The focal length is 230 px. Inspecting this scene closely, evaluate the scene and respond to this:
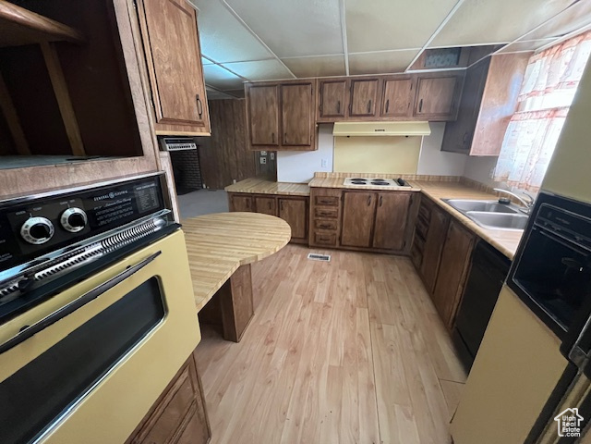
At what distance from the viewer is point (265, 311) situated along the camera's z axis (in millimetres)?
2219

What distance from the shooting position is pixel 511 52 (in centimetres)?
209

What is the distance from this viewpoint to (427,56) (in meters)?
2.64

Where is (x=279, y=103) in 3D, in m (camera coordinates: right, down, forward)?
(-0.21, -1.57, 3.11)

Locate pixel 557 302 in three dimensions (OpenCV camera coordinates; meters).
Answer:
(0.84, 0.26, 0.76)

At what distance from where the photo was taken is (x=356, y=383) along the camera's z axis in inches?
61.7

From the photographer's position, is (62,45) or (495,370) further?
(495,370)

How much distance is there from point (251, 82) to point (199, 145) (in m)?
3.81

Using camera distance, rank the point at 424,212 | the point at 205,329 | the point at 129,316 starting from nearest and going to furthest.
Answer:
the point at 129,316
the point at 205,329
the point at 424,212

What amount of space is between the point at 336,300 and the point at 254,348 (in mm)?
937

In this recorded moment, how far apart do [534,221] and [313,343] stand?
5.19 feet

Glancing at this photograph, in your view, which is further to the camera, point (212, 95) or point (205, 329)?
point (212, 95)

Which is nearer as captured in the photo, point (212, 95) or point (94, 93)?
point (94, 93)

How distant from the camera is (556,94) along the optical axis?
5.52ft

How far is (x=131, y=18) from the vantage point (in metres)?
0.69

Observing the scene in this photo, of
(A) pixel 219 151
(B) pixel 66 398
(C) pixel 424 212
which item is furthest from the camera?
(A) pixel 219 151

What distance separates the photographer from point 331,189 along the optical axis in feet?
10.1

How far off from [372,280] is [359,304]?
471mm

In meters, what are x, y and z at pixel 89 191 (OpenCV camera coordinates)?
(-0.47, -0.07, 0.53)

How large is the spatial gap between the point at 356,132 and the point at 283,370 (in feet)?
8.72

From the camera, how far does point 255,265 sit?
3016 millimetres

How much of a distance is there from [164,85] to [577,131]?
155 cm

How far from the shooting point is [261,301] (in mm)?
2359
